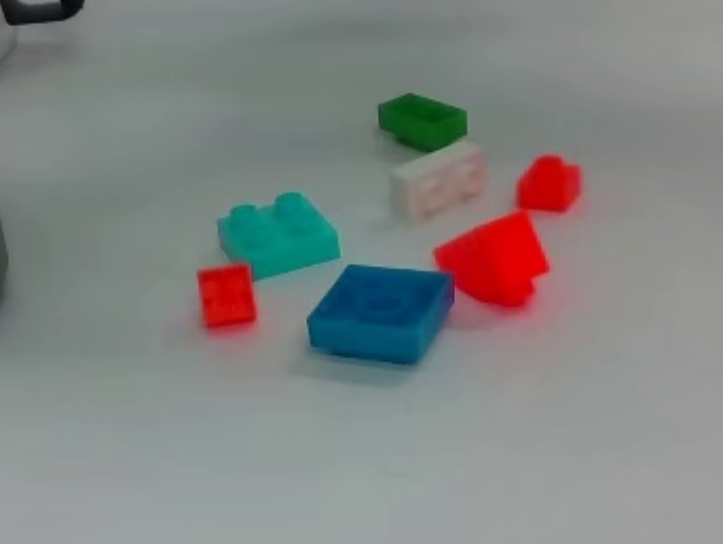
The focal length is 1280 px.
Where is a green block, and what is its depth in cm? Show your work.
Location: (423, 123)
Edge pixels: (378, 109), (462, 137)
Apparent size = √((462 - 378)² + (137 - 109)²) = 89 px
Actual size ≈ 3.3 cm
Distance from the camera = focal length · actual size / apparent size = 1280 · 3.3 / 89 = 47.5 cm
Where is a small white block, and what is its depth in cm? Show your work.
Location: (442, 180)
Edge pixels: (391, 201), (485, 162)
Apparent size = √((485 - 391)² + (201 - 162)²) = 102 px
Actual size ≈ 3.3 cm
Distance from the camera = focal length · actual size / apparent size = 1280 · 3.3 / 102 = 41.4 cm
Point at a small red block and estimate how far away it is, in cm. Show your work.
Location: (225, 286)
Edge pixels: (223, 268), (231, 325)
Apparent size = √((231 - 223)² + (325 - 268)²) = 58 px
Actual size ≈ 1.7 cm
Distance from the camera = focal length · actual size / apparent size = 1280 · 1.7 / 58 = 37.5 cm
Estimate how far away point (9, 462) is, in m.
0.34
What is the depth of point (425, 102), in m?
0.47
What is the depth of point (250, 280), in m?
0.38
